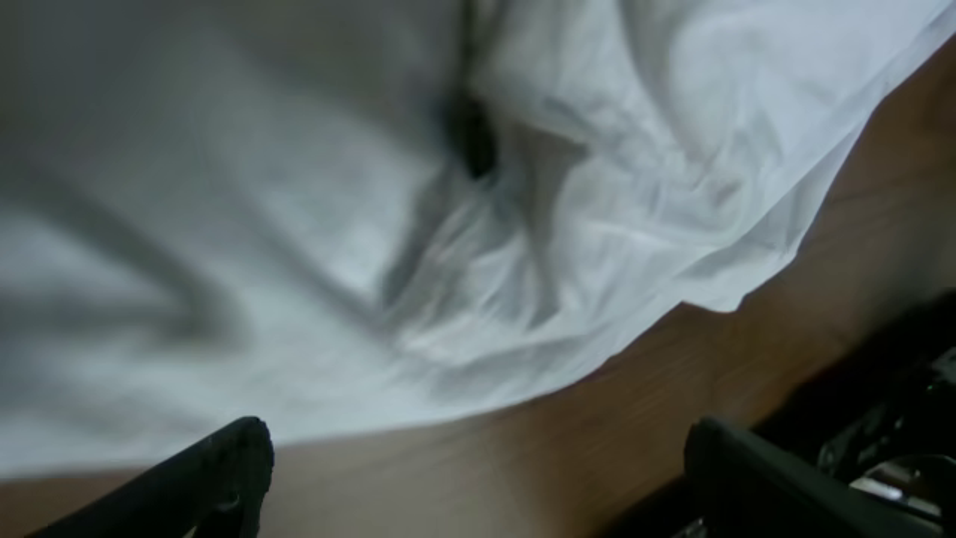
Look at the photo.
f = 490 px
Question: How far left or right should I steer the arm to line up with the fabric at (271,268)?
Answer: Left: 2.1 inches

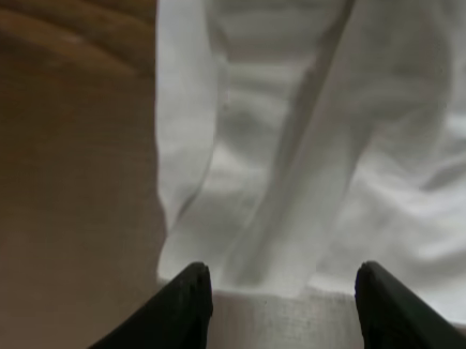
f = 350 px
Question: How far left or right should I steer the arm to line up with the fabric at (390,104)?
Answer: Right: 1.6 inches

